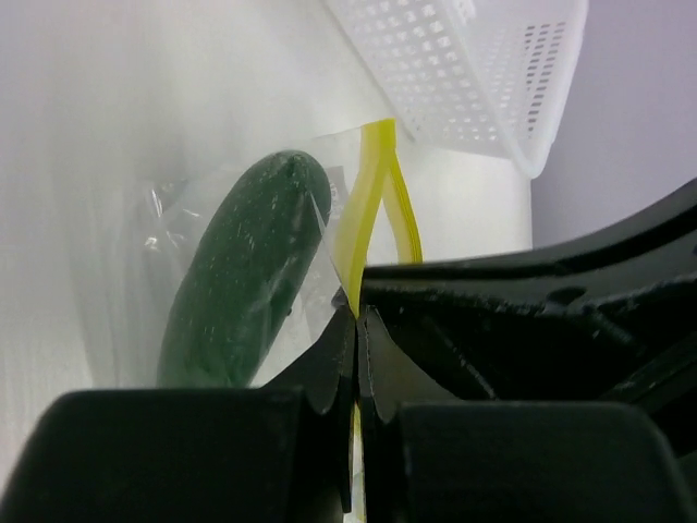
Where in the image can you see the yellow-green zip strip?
[378, 196]

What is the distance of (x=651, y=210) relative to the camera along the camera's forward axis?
128 mm

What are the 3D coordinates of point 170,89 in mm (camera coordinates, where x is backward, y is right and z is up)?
(-223, -97, 91)

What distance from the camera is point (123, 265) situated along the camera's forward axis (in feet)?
0.681

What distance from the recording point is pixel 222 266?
0.163 metres

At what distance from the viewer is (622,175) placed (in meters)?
0.552

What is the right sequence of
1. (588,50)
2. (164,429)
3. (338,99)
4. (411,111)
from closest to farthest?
(164,429), (338,99), (411,111), (588,50)

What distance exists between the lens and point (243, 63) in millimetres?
254

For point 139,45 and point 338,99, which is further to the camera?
point 338,99

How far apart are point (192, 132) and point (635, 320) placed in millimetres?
221

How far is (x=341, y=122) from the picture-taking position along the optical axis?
1.036 ft

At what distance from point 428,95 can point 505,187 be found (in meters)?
0.264

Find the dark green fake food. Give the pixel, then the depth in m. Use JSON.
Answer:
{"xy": [241, 286], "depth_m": 0.163}

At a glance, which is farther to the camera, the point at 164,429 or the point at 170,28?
the point at 170,28

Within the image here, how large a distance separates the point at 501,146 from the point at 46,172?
269mm

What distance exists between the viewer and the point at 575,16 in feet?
1.328

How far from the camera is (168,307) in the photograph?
224 mm

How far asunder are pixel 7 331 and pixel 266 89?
0.187m

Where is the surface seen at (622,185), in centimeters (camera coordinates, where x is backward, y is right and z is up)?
(-55.3, 35.3, 10.0)
